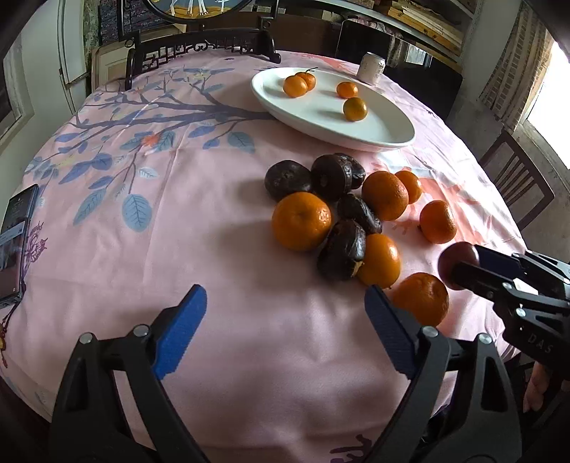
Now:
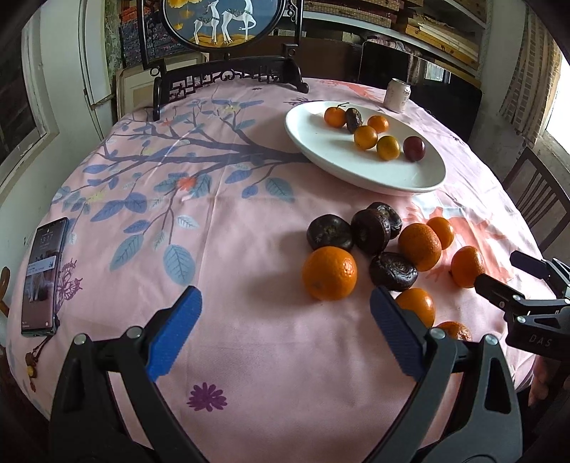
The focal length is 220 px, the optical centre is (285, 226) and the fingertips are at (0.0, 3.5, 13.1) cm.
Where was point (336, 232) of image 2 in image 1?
[295, 176]
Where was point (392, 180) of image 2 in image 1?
[358, 137]
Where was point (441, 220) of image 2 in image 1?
[409, 174]
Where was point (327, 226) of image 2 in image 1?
[284, 170]
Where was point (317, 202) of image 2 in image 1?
[278, 152]
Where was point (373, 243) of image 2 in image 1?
[334, 189]
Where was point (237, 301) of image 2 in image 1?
[193, 242]
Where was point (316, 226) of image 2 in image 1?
[274, 171]
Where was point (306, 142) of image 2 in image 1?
[270, 98]
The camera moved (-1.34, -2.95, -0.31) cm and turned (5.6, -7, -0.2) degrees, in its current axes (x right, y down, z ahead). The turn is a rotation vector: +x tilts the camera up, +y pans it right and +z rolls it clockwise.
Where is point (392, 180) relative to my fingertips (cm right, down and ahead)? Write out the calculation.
Same point in image 1: (358, 137)
Lens distortion: too large to triangulate
Depth ≈ 25.9 cm
Right of the camera ≈ 14.1 cm
Down from the camera ≈ -6.0 cm
From the fingertips = (right, down, depth) - fingertips = (14.1, -6.0, 25.9) - (0.0, 3.5, 13.1) = (14.1, -9.5, 12.8) cm
Between the fingers? no
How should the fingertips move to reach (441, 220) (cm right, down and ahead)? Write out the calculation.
Same point in image 1: (409, 174)
Lens distortion: too large to triangulate
Depth ≈ 18.8 cm
Right of the camera ≈ 16.5 cm
Down from the camera ≈ -0.6 cm
From the fingertips = (right, down, depth) - fingertips = (16.5, -0.6, 18.8) - (0.0, 3.5, 13.1) = (16.5, -4.1, 5.7) cm
Between the fingers? no
